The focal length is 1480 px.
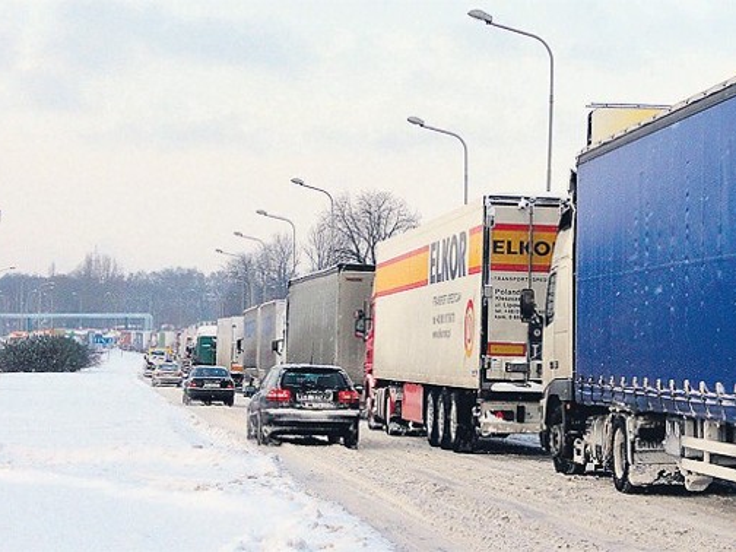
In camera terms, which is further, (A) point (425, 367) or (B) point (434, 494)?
(A) point (425, 367)

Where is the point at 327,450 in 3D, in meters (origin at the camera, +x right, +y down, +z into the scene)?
(-0.68, 2.98, 25.29)

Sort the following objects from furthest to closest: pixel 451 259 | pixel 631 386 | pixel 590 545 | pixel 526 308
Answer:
1. pixel 451 259
2. pixel 526 308
3. pixel 631 386
4. pixel 590 545

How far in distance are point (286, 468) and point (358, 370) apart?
1464cm

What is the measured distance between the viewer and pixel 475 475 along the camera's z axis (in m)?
20.1

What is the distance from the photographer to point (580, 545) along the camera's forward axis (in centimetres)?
1249

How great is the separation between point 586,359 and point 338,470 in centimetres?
438

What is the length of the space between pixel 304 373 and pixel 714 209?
1335cm

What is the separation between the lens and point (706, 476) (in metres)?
15.2

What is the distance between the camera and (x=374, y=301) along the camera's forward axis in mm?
33163

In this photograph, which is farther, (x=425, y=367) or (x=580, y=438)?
(x=425, y=367)

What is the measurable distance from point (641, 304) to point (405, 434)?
641 inches

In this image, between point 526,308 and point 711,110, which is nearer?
point 711,110

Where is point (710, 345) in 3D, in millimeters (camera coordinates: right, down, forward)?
(3175, 643, 13665)

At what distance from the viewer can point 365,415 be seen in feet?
125

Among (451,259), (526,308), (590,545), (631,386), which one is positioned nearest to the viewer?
(590,545)

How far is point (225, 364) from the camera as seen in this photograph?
72.8 m

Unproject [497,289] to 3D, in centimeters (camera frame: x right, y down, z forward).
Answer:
(201, 22, 2303)

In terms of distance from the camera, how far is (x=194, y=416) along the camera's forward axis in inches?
1481

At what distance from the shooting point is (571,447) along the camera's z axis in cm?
1928

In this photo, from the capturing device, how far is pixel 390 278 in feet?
102

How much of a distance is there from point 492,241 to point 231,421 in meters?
15.8

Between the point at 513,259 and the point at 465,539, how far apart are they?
34.5ft
